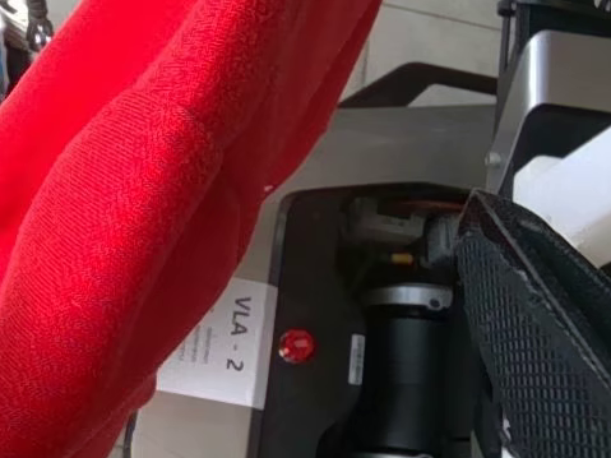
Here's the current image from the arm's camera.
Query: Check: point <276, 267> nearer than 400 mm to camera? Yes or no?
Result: No.
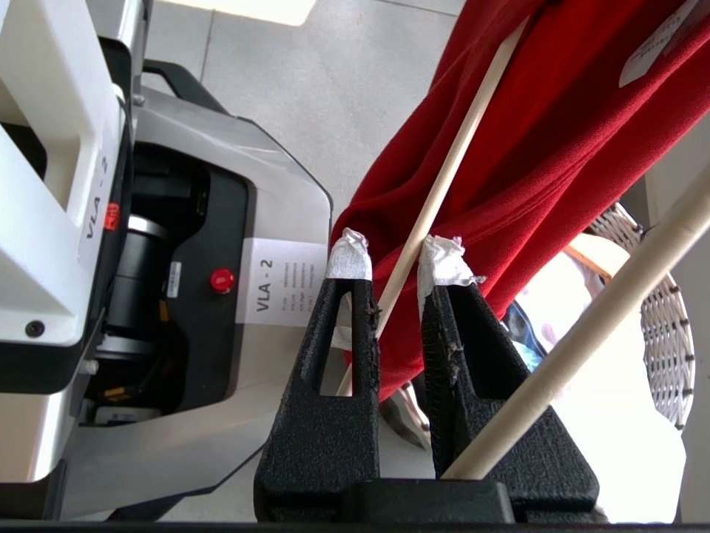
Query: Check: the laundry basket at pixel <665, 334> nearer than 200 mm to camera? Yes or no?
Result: No.
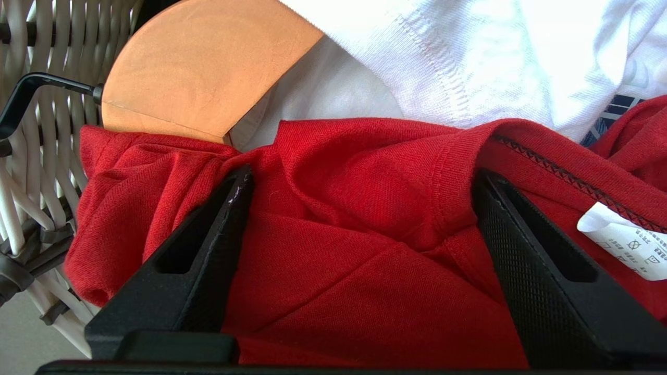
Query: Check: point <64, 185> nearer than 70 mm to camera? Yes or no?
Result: No.
